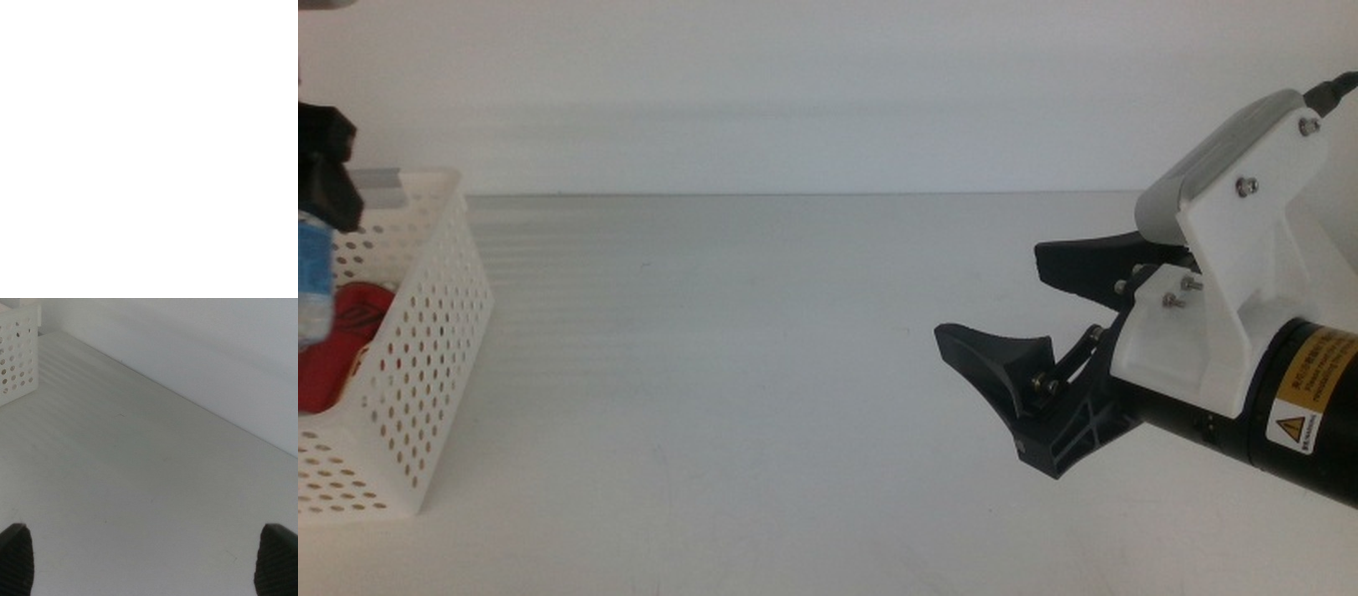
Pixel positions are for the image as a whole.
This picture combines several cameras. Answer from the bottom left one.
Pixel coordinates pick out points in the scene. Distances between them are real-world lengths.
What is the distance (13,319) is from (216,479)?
13.48 inches

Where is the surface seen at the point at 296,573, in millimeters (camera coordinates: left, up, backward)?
(-36, -31, -96)

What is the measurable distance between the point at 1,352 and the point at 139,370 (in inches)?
10.43

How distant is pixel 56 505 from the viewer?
0.44m

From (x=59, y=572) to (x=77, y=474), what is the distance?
0.453 ft

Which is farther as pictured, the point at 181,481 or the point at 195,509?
the point at 181,481

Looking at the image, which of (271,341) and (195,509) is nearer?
(195,509)

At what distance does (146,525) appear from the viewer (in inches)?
17.20

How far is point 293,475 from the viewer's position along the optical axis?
533mm

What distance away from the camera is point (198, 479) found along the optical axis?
0.51 meters

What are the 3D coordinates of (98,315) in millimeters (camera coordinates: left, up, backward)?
(95, 247, -707)

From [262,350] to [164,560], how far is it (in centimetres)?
31.0

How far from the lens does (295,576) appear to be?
9.7 cm

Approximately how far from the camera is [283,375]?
521mm

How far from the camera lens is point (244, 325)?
527 millimetres

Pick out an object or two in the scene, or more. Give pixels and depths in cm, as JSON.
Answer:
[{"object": "bare table", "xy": [152, 490], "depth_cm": 47.8}]

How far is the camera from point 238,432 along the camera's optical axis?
597 millimetres

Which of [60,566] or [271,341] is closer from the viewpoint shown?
[60,566]
